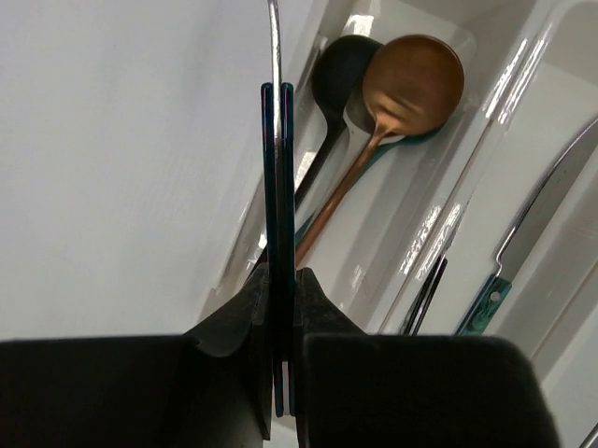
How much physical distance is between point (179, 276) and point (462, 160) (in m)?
0.20

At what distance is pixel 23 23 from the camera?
0.792 feet

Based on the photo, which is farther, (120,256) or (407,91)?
(120,256)

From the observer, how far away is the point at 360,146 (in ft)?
0.68

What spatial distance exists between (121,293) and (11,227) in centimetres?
9.7

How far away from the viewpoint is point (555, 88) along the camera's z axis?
0.21 meters

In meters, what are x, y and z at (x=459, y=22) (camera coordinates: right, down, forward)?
(0.092, -0.121, 0.211)

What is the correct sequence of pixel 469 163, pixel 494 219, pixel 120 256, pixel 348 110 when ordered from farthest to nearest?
pixel 120 256
pixel 494 219
pixel 348 110
pixel 469 163

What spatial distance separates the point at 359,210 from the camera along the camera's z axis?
0.787 ft

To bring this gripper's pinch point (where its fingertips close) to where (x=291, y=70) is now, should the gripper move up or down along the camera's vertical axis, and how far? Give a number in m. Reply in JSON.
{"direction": "up", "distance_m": 0.092}

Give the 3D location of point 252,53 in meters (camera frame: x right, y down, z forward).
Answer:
(-0.031, -0.111, 0.230)

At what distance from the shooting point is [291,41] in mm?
226

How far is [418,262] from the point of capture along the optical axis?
185 mm

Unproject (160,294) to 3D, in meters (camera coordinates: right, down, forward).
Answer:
(-0.106, 0.049, 0.273)

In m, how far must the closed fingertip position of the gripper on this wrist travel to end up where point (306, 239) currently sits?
0.08

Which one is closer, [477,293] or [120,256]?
[477,293]

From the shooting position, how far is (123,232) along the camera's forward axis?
0.872 feet

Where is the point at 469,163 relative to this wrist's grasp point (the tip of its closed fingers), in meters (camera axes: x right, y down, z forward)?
(0.086, -0.047, 0.024)

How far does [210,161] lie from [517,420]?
240mm

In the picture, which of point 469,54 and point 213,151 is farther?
point 213,151

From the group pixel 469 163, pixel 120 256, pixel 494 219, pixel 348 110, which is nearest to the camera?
pixel 469 163

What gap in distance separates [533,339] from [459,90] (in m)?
0.15

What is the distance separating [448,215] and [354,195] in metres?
0.07

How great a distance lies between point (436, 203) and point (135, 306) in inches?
8.99

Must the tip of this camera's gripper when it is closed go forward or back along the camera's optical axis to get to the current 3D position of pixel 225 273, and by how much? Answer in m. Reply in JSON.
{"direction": "forward", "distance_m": 0.060}

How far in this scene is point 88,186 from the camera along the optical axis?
10.27 inches

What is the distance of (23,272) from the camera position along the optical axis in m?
0.28
